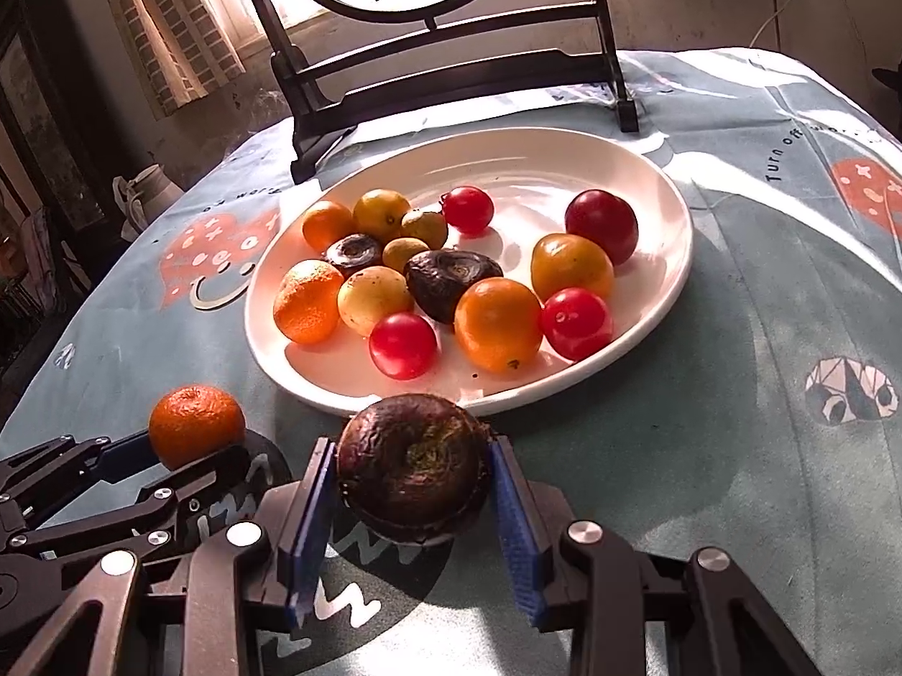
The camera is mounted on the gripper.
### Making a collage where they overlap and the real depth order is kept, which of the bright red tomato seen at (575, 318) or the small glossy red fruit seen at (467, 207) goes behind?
The small glossy red fruit

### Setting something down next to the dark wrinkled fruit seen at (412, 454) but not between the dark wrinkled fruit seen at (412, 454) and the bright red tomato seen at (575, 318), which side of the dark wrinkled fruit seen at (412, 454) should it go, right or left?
Left

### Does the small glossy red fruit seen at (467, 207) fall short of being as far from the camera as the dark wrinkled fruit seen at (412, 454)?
No

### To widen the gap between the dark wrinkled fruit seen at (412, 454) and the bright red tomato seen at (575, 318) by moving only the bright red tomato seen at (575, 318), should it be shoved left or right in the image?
Right

